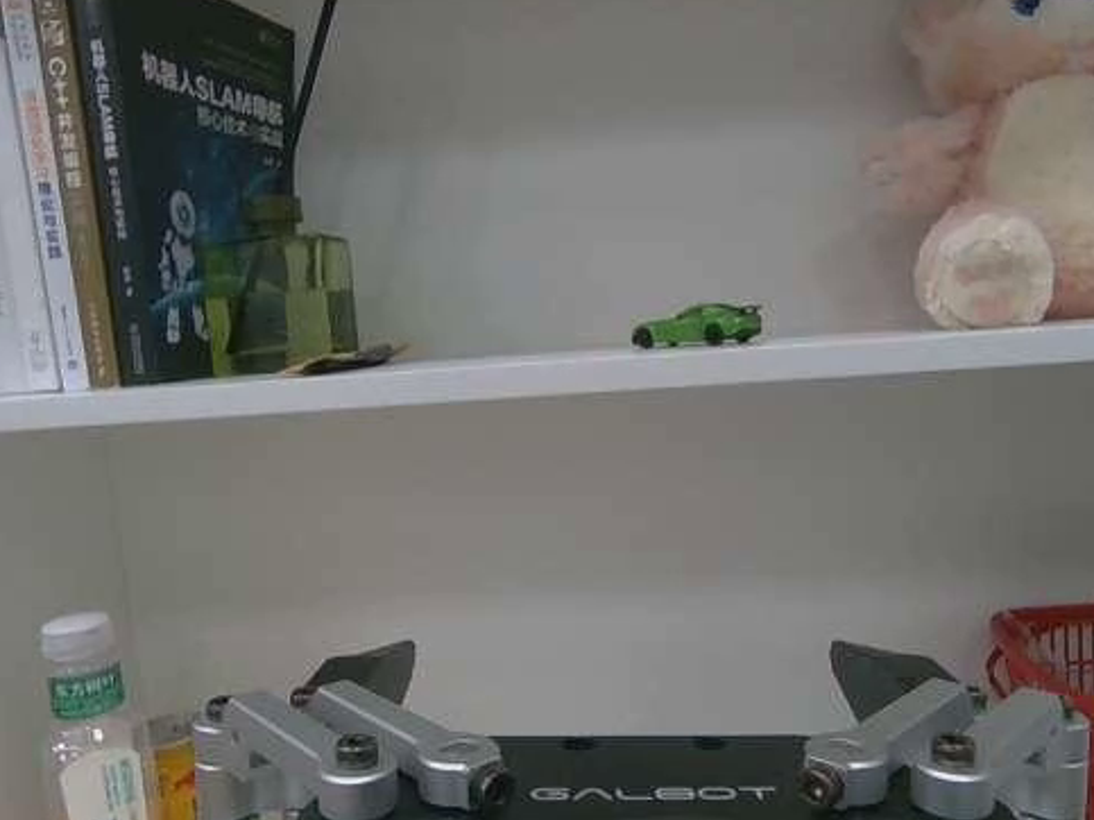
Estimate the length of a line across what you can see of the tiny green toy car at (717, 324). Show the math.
True size ≈ 7.7 cm
Edges: (637, 327), (761, 323)
Size in the image = √((761 − 637)² + (327 − 323)²) = 124 px
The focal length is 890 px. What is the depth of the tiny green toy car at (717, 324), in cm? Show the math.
Distance from the camera = focal length × true size / size in the image = 890 × 7.7 / 124 = 55.3 cm
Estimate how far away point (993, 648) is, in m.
0.696
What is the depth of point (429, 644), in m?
0.756
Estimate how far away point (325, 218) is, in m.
0.708
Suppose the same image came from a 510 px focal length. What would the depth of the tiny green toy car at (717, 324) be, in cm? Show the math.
Distance from the camera = focal length × true size / size in the image = 510 × 7.7 / 124 = 31.7 cm
